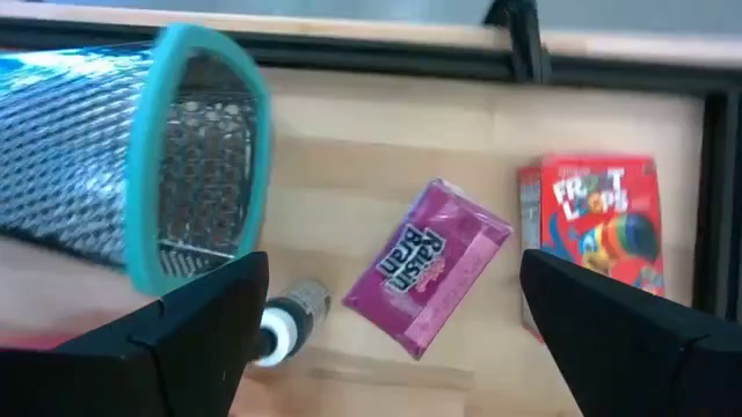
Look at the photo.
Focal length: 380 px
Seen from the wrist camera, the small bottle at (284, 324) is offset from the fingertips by 0.05 m left.
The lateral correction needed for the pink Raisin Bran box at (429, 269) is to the right.
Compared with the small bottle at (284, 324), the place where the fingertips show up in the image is higher.
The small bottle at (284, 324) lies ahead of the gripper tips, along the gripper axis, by 0.07 m.
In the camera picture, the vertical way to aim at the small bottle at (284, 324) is down.
